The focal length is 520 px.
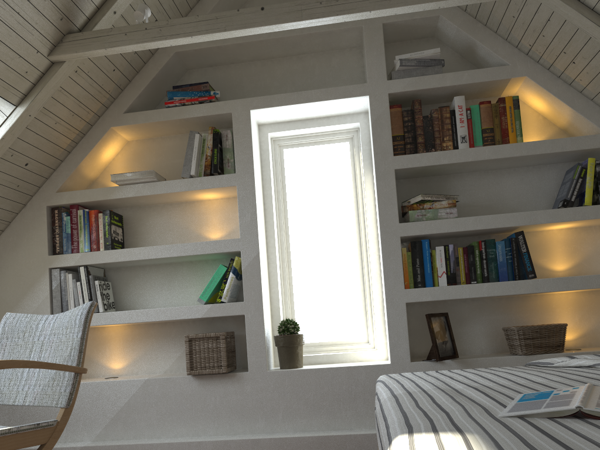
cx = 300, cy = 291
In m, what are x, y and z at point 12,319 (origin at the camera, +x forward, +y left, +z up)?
(1.87, 1.04, -0.10)

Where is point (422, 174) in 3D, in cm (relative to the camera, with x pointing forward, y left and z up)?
(265, -63, 60)

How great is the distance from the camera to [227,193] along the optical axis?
2732 millimetres

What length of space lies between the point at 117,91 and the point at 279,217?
106 centimetres

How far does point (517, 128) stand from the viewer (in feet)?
8.14

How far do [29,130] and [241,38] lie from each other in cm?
113

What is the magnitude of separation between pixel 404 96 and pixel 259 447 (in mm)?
1868

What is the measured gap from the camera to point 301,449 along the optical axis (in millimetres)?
2422

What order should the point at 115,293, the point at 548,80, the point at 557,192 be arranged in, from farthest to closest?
the point at 115,293 → the point at 557,192 → the point at 548,80

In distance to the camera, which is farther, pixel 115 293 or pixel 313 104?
pixel 115 293

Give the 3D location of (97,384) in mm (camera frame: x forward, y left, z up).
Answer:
(2643, 1038, -472)

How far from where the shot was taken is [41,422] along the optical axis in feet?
4.82

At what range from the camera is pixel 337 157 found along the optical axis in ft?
9.59

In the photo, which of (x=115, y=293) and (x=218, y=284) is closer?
(x=218, y=284)

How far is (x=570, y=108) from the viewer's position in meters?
2.43

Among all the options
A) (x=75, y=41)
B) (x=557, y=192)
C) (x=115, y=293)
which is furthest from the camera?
(x=115, y=293)

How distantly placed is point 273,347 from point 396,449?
187cm

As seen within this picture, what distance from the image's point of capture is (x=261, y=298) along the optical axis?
2.56m

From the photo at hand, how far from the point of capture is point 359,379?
2.48 meters

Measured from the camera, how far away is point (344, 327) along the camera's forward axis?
113 inches

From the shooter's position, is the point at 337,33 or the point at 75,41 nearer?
the point at 75,41

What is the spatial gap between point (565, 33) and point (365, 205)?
1.17 meters

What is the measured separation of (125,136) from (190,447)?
171 cm
